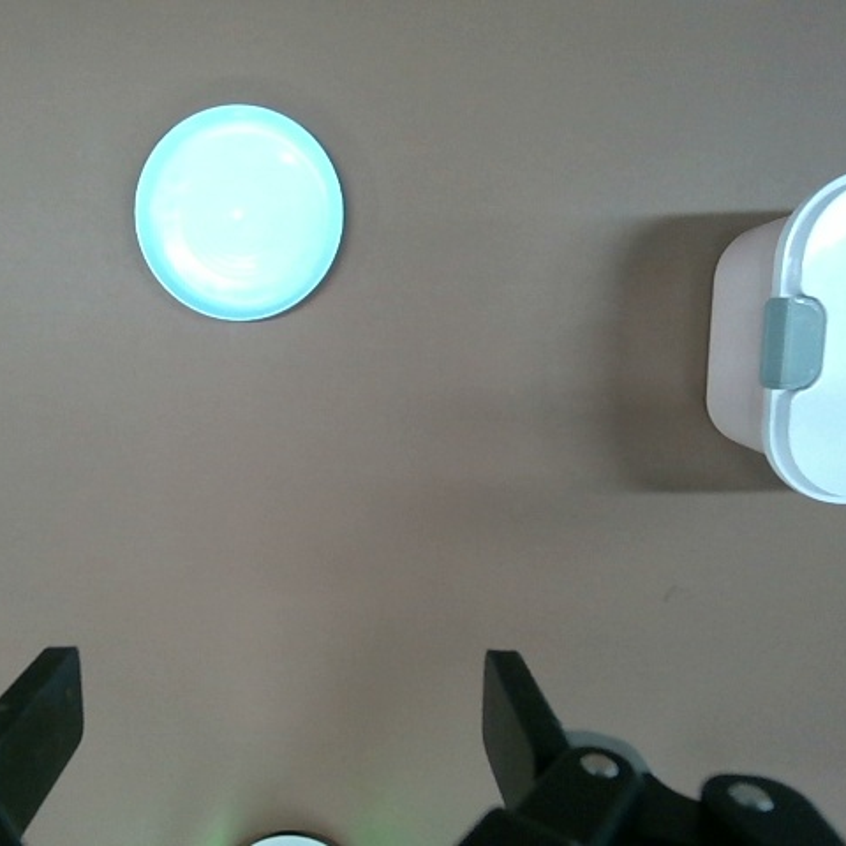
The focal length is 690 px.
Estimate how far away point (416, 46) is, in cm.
59.3
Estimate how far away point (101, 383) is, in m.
0.645
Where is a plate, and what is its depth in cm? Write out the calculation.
Position in the image: (238, 194)
Edges: (238, 104), (238, 319)
Apparent size = 319 − 104 = 215 px
True size ≈ 18.5 cm
Distance from the camera = focal length × true size ÷ apparent size = 690 × 18.5 ÷ 215 = 59.4 cm
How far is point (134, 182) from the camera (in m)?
0.616
